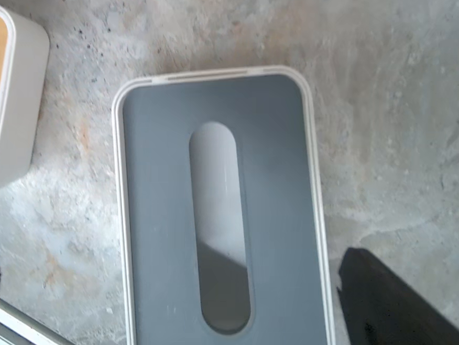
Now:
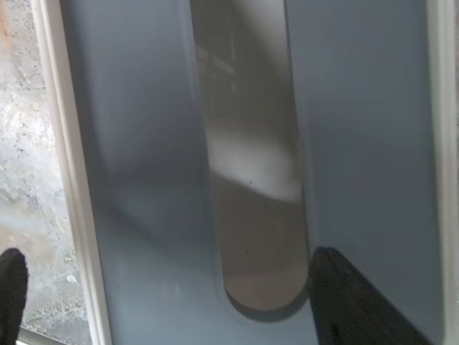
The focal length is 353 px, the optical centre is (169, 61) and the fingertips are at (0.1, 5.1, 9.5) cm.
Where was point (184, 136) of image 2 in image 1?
[182, 220]
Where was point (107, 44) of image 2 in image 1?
[147, 167]
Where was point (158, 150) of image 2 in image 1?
[169, 226]
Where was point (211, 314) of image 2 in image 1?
[196, 331]
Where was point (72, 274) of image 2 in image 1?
[110, 307]
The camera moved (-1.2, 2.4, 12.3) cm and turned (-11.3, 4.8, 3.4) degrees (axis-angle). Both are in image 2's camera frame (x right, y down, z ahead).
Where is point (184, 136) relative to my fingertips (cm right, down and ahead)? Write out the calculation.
Same point in image 1: (182, 220)
Lens distortion: small
Corrected for the turn = (182, 220) rotated by (11.3, -4.8, -3.4) degrees = (159, 142)
Parallax in x = 159 - 184 = -25 px
Pixels from centre = 159 - 169 = -10 px
Depth = (focal length * move right - pixels from centre * move ahead) / parallax = (353 * (-1.2) - (-10) * 12.3) / (-25) = (-423.6 - (-123)) / (-25) = -300.6 / (-25) = 12.0 cm
Right of the camera = (x - centre x) * depth / focal length = (184 - 169) * 12.0 / 353 = 0.5 cm
Down from the camera = (y - centre y) * depth / focal length = (136 - 61) * 12.0 / 353 = 2.5 cm
Offset = (right, down, depth) - fingertips = (0.5, 2.5, 12.0) - (0.1, 5.1, 9.5) = (0.4, -2.6, 2.5) cm
Between the fingers? no
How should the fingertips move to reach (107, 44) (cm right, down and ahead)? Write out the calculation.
Same point in image 1: (147, 167)
Lens distortion: small, but non-square pixels can throw off triangulation
Depth by eye ≈ 11.2 cm
Right of the camera = (x - centre x) * depth / focal length = (107 - 169) * 11.2 / 353 = -2.0 cm
Down from the camera = (y - centre y) * depth / focal length = (44 - 61) * 11.2 / 353 = -0.5 cm
Offset = (right, down, depth) - fingertips = (-2.0, -0.5, 11.2) - (0.1, 5.1, 9.5) = (-2.1, -5.6, 1.7) cm
Between the fingers? no
